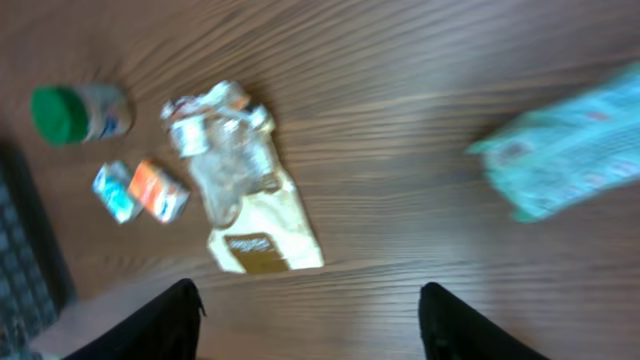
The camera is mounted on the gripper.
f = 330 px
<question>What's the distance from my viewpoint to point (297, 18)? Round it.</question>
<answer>0.31 metres</answer>
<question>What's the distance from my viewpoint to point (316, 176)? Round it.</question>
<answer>0.35 metres</answer>
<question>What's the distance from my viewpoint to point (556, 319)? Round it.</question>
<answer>0.29 metres</answer>
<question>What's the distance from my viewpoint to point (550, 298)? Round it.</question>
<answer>0.29 metres</answer>
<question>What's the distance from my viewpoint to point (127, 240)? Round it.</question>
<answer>0.52 metres</answer>
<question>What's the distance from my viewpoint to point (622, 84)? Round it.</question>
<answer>0.21 metres</answer>
